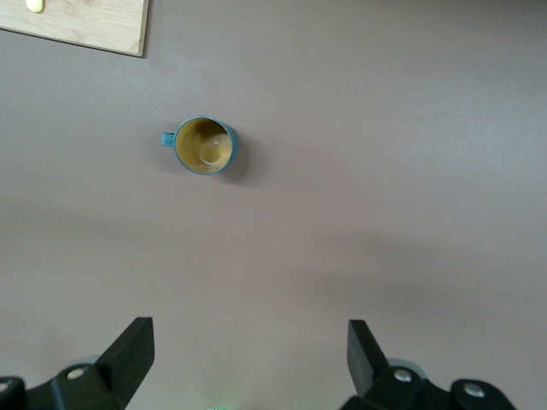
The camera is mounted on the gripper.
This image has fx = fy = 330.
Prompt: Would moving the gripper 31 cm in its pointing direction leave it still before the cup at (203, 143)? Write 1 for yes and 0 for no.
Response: 1

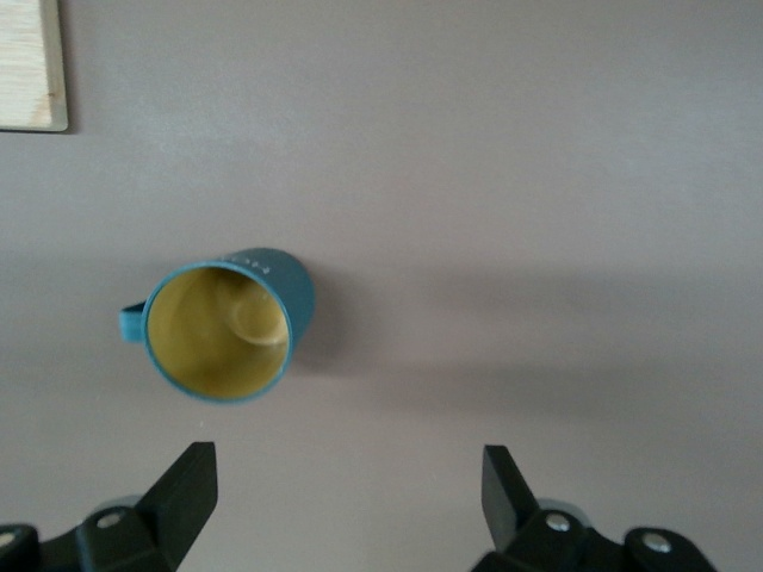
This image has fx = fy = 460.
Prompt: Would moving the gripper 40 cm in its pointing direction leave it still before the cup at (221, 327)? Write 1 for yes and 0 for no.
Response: 0

